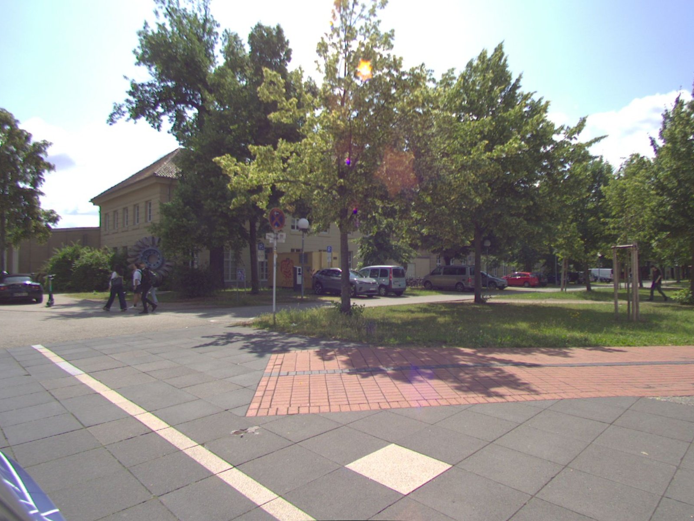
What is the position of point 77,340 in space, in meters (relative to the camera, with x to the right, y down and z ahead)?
(-5.73, 1.66, 9.37)

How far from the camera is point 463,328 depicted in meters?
10.4

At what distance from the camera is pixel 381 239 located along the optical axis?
32.1 meters

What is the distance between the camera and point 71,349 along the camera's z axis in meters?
8.32

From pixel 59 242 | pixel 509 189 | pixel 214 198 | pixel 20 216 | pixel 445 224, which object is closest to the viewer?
pixel 445 224

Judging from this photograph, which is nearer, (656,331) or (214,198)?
(656,331)

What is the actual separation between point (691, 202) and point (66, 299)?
29692 millimetres

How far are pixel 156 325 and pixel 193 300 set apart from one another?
9621 mm

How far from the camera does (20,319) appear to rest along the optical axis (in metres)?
14.0

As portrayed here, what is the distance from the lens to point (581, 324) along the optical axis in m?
10.9

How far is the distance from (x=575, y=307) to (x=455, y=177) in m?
10.5

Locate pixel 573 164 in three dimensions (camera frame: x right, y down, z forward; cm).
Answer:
(799, -328, 1503)

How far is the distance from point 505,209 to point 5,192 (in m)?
23.4

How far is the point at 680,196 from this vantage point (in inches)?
632

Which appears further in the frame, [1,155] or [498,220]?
[1,155]

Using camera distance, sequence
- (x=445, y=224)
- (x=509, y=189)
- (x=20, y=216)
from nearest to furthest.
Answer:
(x=445, y=224)
(x=509, y=189)
(x=20, y=216)

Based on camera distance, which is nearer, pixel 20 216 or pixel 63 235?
pixel 20 216

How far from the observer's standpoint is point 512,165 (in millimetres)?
13989

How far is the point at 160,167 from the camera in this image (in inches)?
1345

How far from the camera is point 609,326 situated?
10.5 m

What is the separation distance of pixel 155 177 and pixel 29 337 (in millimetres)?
22362

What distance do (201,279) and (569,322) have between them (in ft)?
54.5

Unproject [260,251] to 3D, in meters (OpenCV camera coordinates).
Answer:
(-5.10, -0.54, 25.75)
